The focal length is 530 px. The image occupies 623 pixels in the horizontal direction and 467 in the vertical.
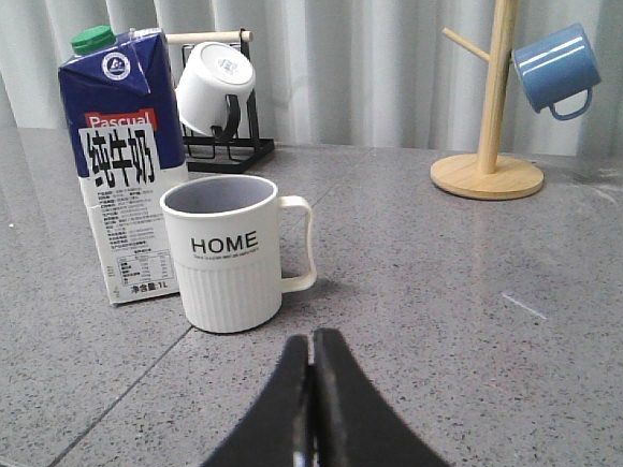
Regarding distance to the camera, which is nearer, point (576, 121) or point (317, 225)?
point (317, 225)

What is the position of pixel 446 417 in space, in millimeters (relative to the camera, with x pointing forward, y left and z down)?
(310, -78, 106)

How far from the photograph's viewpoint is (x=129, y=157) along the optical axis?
0.388m

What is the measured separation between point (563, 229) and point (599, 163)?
0.731 feet

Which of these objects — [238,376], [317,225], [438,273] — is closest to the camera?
[238,376]

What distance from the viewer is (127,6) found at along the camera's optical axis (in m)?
0.891

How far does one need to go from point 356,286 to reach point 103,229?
20.5 cm

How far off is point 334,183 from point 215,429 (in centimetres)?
41.3

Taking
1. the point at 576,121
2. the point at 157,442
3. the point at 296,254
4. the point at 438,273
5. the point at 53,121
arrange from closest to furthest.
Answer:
the point at 157,442
the point at 438,273
the point at 296,254
the point at 576,121
the point at 53,121

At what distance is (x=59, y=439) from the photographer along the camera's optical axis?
12.12 inches

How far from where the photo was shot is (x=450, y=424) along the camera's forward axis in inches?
11.99

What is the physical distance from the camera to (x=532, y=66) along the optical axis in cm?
55.3

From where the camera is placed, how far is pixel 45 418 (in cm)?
32.3

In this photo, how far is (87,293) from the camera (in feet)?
1.491

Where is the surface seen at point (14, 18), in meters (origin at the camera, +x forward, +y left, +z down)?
(0.990, 0.558, -0.404)

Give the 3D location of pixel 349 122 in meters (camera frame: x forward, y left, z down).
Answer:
(0.866, -0.062, -0.181)

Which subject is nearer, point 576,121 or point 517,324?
point 517,324

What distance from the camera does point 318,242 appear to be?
0.521 m

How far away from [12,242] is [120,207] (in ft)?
0.754

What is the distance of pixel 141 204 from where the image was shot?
1.324ft

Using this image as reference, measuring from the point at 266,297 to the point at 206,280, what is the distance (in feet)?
0.157

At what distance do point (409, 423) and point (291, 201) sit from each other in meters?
0.172
